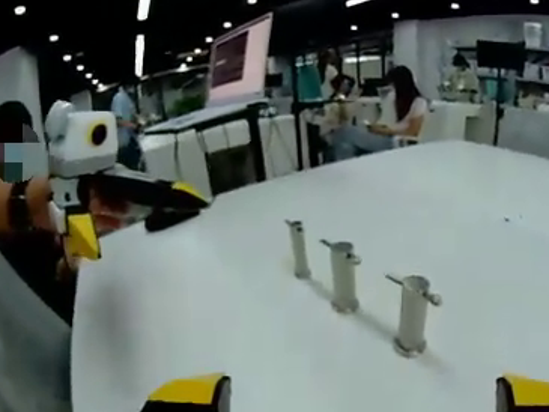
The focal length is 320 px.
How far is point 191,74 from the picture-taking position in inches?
221.79

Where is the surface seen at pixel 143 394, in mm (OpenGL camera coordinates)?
(-117, -145, -213)

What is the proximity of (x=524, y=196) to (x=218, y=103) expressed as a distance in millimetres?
862

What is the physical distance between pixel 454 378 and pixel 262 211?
1.374ft

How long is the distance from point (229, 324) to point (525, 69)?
17.893 feet

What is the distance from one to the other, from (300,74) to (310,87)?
0.352ft

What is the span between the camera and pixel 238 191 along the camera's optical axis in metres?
0.686

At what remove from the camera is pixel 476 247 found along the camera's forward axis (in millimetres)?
336

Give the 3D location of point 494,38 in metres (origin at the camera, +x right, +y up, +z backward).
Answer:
(3.357, 2.957, -3.827)

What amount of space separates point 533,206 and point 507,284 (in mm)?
275

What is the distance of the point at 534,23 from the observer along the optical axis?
316.1 centimetres

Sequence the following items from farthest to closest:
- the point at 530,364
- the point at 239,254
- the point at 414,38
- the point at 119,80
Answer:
the point at 119,80 > the point at 414,38 > the point at 239,254 > the point at 530,364

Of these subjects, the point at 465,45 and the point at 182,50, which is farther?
the point at 182,50

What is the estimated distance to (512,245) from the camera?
322 millimetres

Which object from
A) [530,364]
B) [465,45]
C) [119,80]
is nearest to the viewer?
[530,364]

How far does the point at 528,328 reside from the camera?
7.62 inches

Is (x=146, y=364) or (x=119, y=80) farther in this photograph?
(x=119, y=80)

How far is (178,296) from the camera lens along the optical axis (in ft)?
1.120

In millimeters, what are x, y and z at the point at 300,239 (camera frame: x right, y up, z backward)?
(26, -34, -325)

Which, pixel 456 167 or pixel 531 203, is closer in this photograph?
pixel 531 203

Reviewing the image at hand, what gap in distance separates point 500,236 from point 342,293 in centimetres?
25.5

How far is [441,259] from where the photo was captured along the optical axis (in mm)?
326

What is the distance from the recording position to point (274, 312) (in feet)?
0.962
